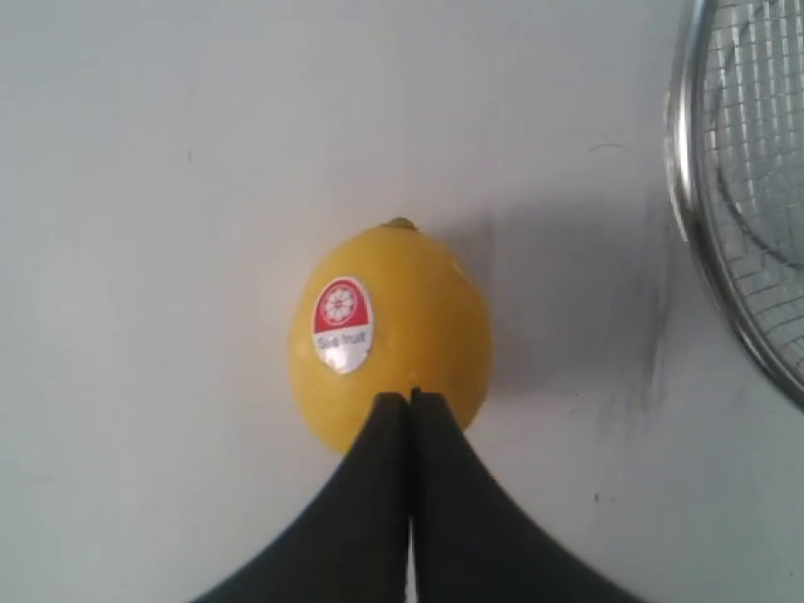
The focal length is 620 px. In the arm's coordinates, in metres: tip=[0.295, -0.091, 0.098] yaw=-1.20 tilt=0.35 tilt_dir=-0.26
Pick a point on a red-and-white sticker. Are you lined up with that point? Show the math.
Red-and-white sticker: pixel (342, 324)
Where the gripper would land: (381, 396)
Error right in the picture: about -0.009 m
Error up in the picture: about 0.016 m
Picture right, in the arm's axes = (cos(yaw), sin(yaw)) = (cos(-1.20), sin(-1.20)) = (0.362, -0.932)
Picture up, in the arm's axes = (-sin(yaw), cos(yaw)) = (0.932, 0.362)
Move = error right * picture right + error up * picture up = -0.009 * (0.362, -0.932) + 0.016 * (0.932, 0.362) = (0.012, 0.014) m
Goal = tip + move = (0.295, -0.091) + (0.012, 0.014) = (0.307, -0.077) m
Distance to move = sqrt(0.012^2 + 0.014^2) = 0.018 m
Lined up (within 0.02 m)? 0.018 < 0.02, so yes
